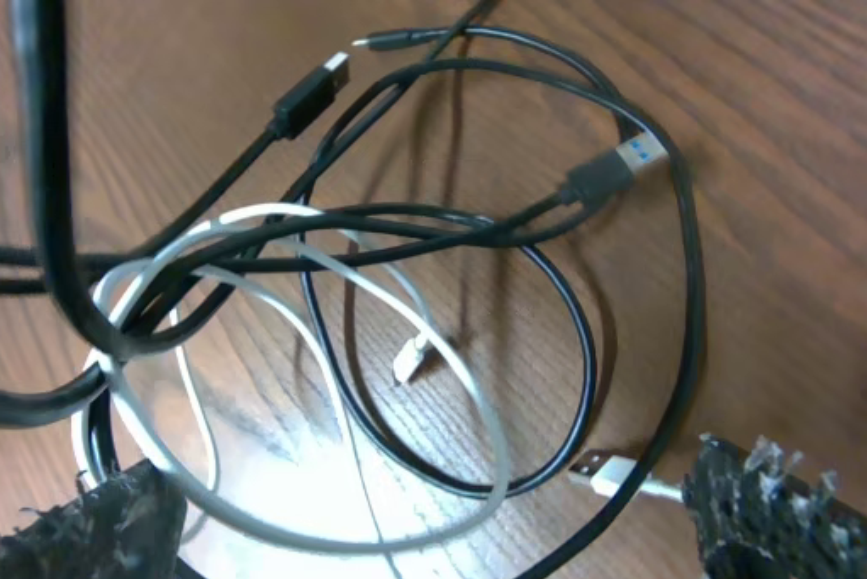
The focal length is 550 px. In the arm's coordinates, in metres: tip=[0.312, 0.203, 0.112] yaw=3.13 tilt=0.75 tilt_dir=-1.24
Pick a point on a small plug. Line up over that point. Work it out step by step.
Small plug: pixel (601, 469)
Where the gripper would land: (515, 479)
Error right in the picture ≈ 0.031 m
Error up in the picture ≈ 0.004 m
Picture right, in the arm's axes = (cos(yaw), sin(yaw)) = (cos(3.13), sin(3.13)) = (-1.000, 0.012)
Picture up, in the arm's axes = (-sin(yaw), cos(yaw)) = (-0.012, -1.000)
Move = error right · picture right + error up · picture up = 0.031 · (-1.000, 0.012) + 0.004 · (-0.012, -1.000) = (-0.031, -0.004) m
Goal = tip + move = (0.312, 0.203) + (-0.031, -0.004) = (0.281, 0.199) m
Distance to move = √((-0.031)² + (-0.004)²) = 0.031 m
Lined up to begin with (within 0.02 m)? 0.031 ≥ 0.02, so no
